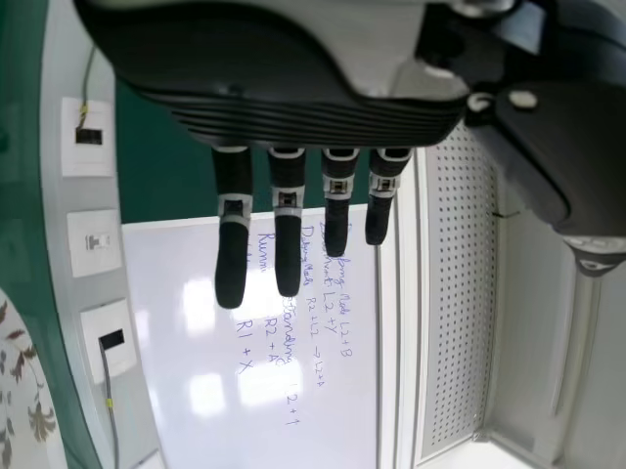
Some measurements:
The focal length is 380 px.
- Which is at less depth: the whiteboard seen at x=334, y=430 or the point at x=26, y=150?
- The point at x=26, y=150.
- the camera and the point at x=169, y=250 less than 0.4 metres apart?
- No.
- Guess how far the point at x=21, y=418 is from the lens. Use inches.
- 8.5 inches.
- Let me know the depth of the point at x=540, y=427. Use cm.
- 78.9 centimetres.
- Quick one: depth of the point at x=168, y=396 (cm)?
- 51.7 centimetres.
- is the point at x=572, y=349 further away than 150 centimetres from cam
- No.
